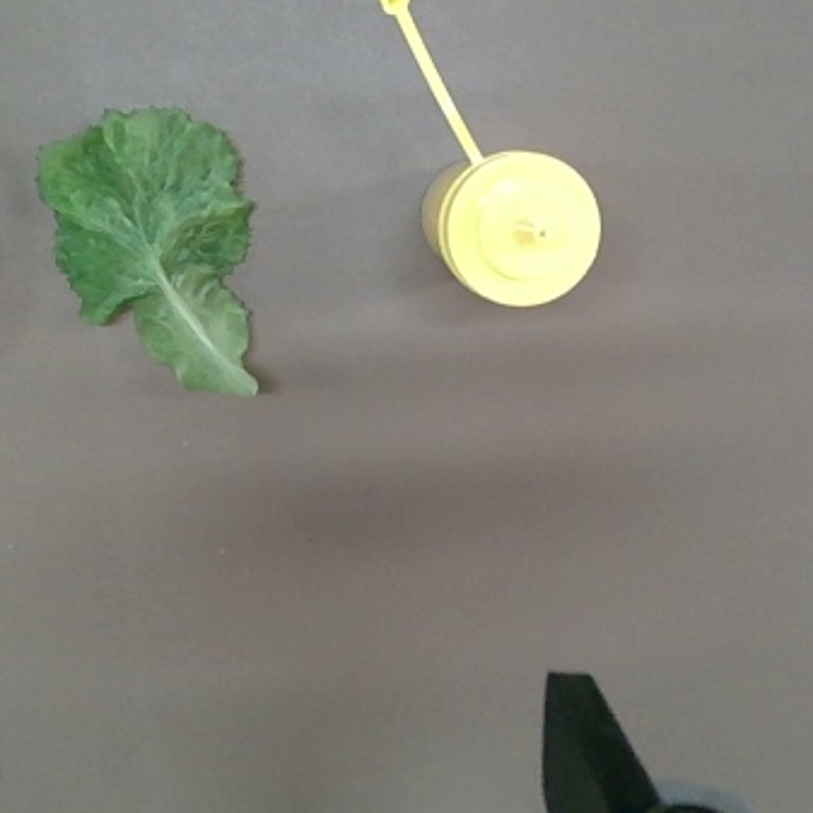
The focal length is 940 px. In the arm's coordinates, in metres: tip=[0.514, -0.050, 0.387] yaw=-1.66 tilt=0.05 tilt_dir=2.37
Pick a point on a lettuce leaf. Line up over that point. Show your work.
Lettuce leaf: at (138, 189)
Going straight down, the gripper lands at: (338, 353)
Error right in the picture ≈ -0.110 m
Error up in the picture ≈ 0.097 m
Picture right, in the arm's axes = (cos(yaw), sin(yaw)) = (cos(-1.66), sin(-1.66)) = (-0.089, -0.996)
Picture up, in the arm's axes = (-sin(yaw), cos(yaw)) = (0.996, -0.089)
Move = error right × picture right + error up × picture up = -0.110 × (-0.089, -0.996) + 0.097 × (0.996, -0.089) = (0.106, 0.101) m
Goal = tip + move = (0.514, -0.050) + (0.106, 0.101) = (0.620, 0.051) m
Length of the move = √(0.106² + 0.101²) = 0.146 m
Lined up to begin with (within 0.02 m)? 0.146 ≥ 0.02, so no
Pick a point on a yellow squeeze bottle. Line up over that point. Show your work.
Yellow squeeze bottle: at (510, 218)
Going straight down, the gripper lands at: (338, 353)
Error right in the picture ≈ 0.071 m
Error up in the picture ≈ 0.081 m
Picture right, in the arm's axes = (cos(yaw), sin(yaw)) = (cos(-1.66), sin(-1.66)) = (-0.089, -0.996)
Picture up, in the arm's axes = (-sin(yaw), cos(yaw)) = (0.996, -0.089)
Move = error right × picture right + error up × picture up = 0.071 × (-0.089, -0.996) + 0.081 × (0.996, -0.089) = (0.074, -0.078) m
Goal = tip + move = (0.514, -0.050) + (0.074, -0.078) = (0.588, -0.128) m
Length of the move = √(0.074² + (-0.078)²) = 0.108 m
Lined up to begin with (within 0.02 m)? 0.108 ≥ 0.02, so no
